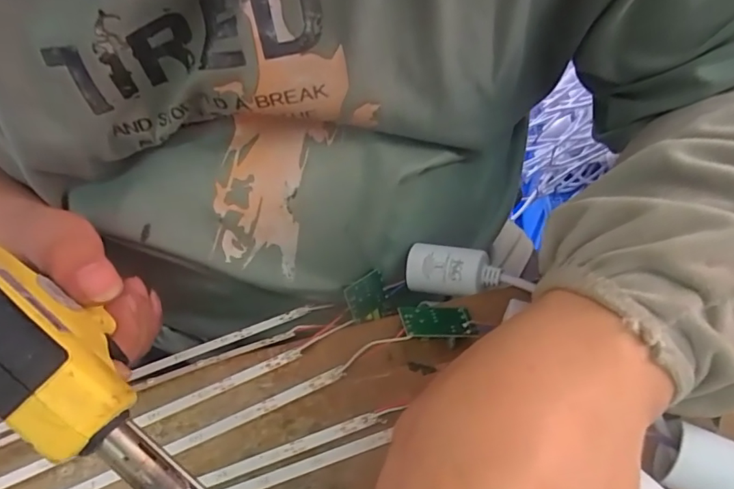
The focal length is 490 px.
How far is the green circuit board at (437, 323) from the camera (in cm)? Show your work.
Edges: (401, 321), (471, 321)
Actual size ≈ 3.6 cm
Size in pixels = 471 - 401 = 70 px
Depth = focal length * actual size / size in pixels = 490 * 3.6 / 70 = 25.2 cm
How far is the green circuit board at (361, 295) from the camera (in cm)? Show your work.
Edges: (371, 270), (371, 319)
Actual size ≈ 2.9 cm
Size in pixels = 319 - 270 = 49 px
Depth = focal length * actual size / size in pixels = 490 * 2.9 / 49 = 29.0 cm
